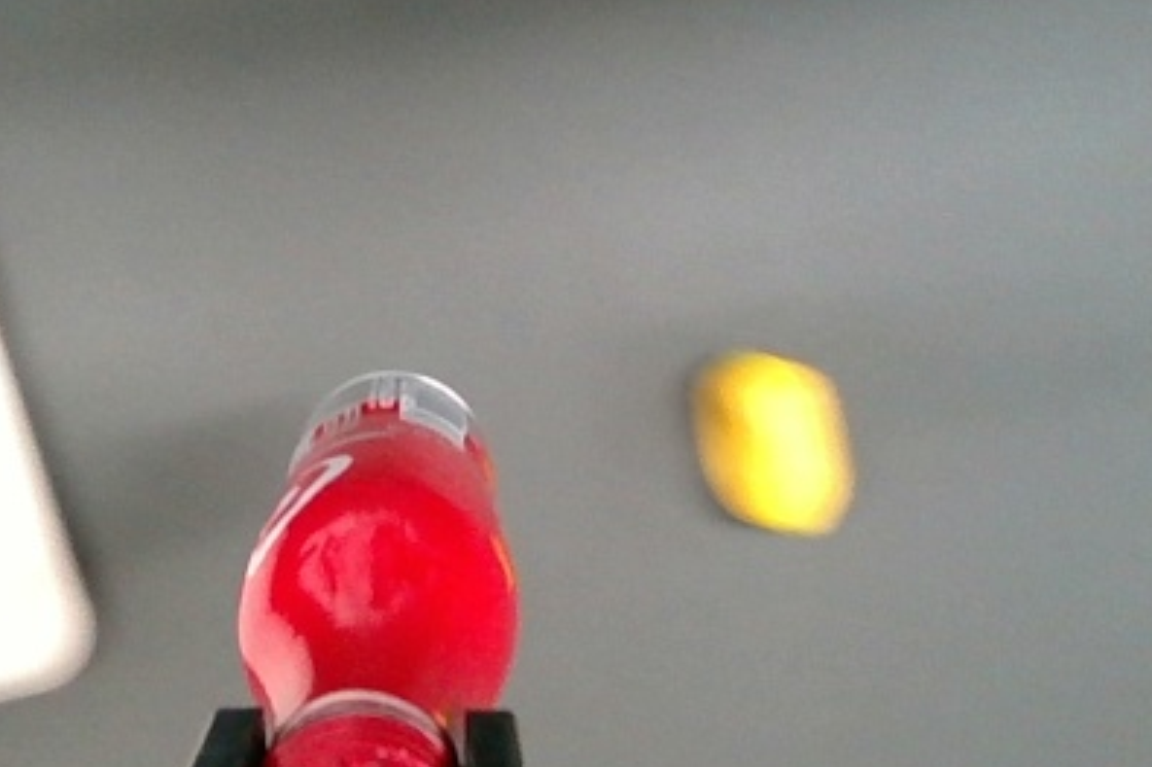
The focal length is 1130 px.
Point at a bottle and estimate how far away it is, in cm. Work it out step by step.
Position in the image: (377, 613)
Edges: (246, 672), (508, 672)
Size in the image = 508 - 246 = 262 px
Physical size ≈ 4.3 cm
Distance from the camera = focal length × physical size / size in the image = 1130 × 4.3 / 262 = 18.5 cm
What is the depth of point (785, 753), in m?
0.550
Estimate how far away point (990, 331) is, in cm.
51.0
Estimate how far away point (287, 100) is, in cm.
46.9
